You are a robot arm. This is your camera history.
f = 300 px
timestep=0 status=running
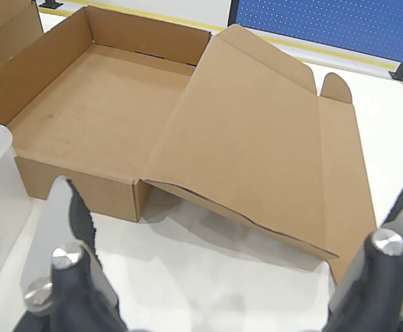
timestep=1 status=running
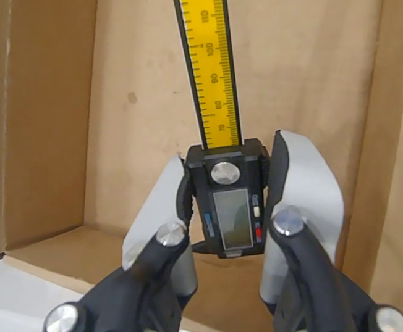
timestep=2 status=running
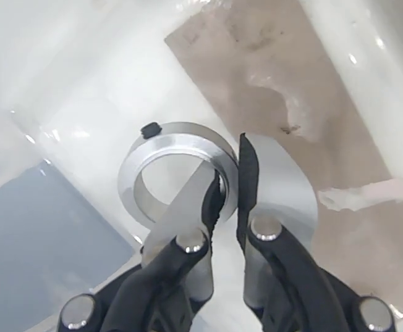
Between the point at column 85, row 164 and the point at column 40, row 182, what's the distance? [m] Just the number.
0.027
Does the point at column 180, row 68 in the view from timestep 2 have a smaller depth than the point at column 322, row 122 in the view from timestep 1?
yes
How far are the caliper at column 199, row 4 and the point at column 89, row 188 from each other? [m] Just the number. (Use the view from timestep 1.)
0.192
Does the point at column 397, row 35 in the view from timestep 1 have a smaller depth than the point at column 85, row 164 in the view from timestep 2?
yes
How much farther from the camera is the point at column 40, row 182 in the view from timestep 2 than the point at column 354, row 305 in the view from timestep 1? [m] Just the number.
0.099
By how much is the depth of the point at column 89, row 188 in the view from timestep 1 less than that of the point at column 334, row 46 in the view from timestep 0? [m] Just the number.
2.069
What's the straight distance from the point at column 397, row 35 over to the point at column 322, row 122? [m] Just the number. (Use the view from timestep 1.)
0.063
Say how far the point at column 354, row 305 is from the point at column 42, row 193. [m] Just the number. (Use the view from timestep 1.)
0.212
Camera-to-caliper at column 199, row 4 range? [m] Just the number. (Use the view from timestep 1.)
0.097
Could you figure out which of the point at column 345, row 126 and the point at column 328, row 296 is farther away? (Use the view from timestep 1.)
point at column 345, row 126
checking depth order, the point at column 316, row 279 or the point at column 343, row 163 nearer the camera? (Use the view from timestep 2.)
point at column 316, row 279
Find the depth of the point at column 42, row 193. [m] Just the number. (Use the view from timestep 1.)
0.219
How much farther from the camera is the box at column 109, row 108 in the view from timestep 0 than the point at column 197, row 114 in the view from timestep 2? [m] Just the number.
0.272
